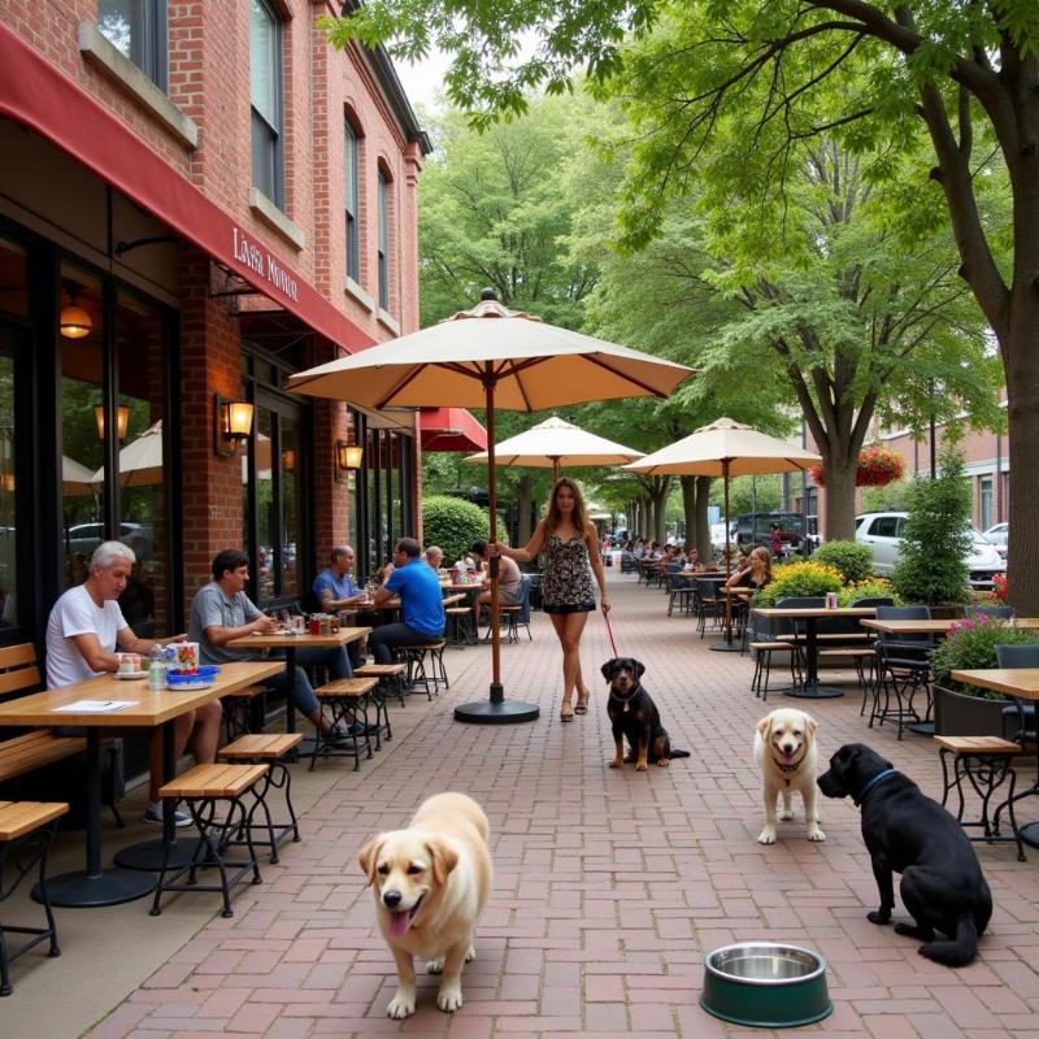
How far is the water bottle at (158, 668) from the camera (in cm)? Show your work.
Edges: (157, 643), (157, 689)
Physical size ≈ 23.9 cm
Size in pixels = 689 - 643 = 46 px
Focal length ≈ 1070 px
Distance from the camera = focal length · physical size / size in pixels = 1070 · 23.9 / 46 = 555.9 cm
